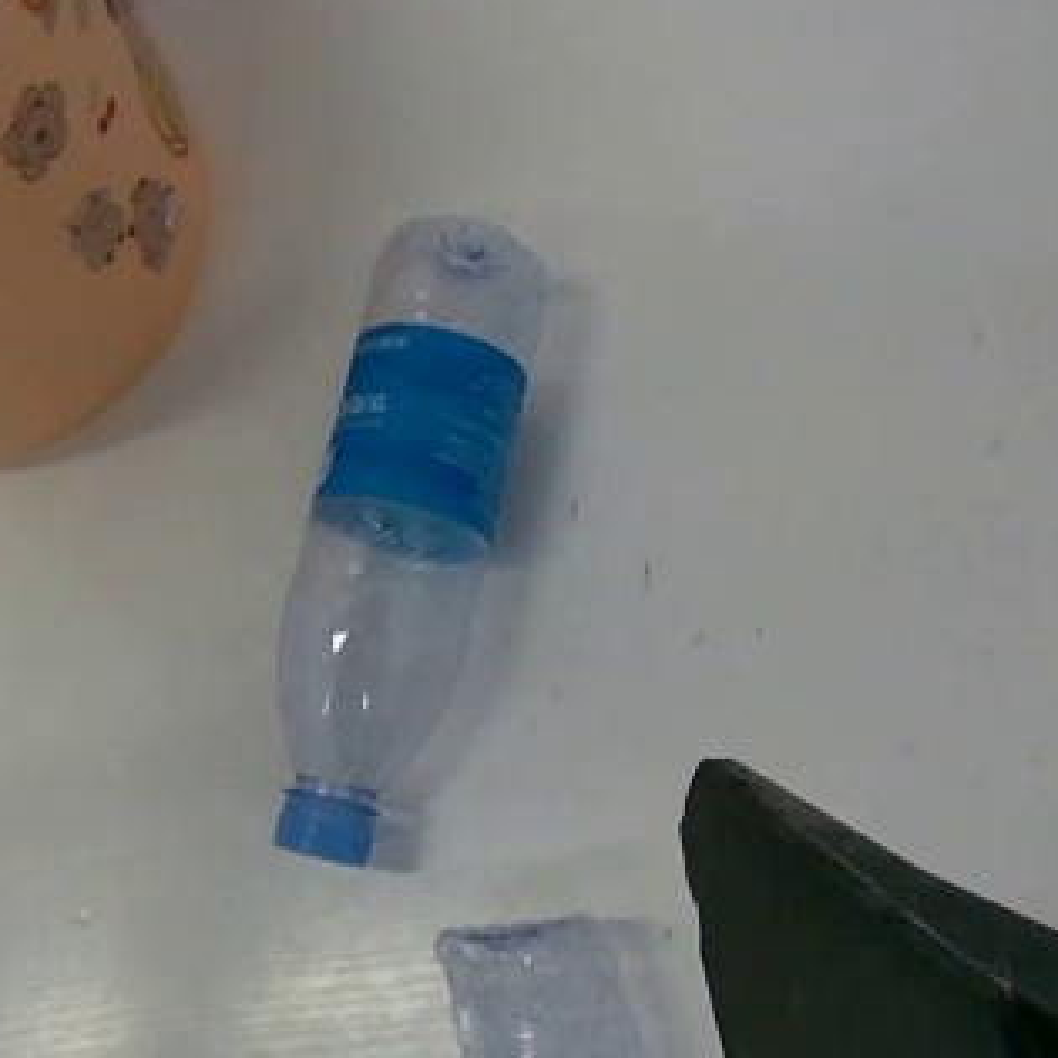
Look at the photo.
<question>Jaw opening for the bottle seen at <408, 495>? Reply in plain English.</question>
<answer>The bottle seen at <408, 495> is approximately 0.059 meters in width.</answer>
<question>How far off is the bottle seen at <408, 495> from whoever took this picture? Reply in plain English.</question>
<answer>In this image, the depth of the bottle seen at <408, 495> is roughly 0.424 meters.</answer>
